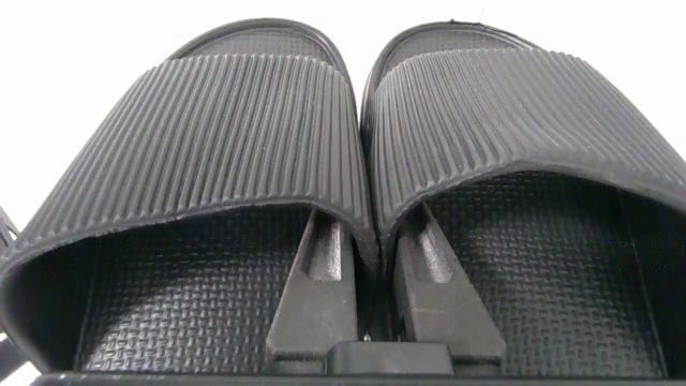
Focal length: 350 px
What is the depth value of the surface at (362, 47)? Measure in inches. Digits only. 14.8
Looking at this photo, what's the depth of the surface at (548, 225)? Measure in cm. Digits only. 10.7
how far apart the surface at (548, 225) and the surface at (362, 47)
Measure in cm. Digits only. 32.0
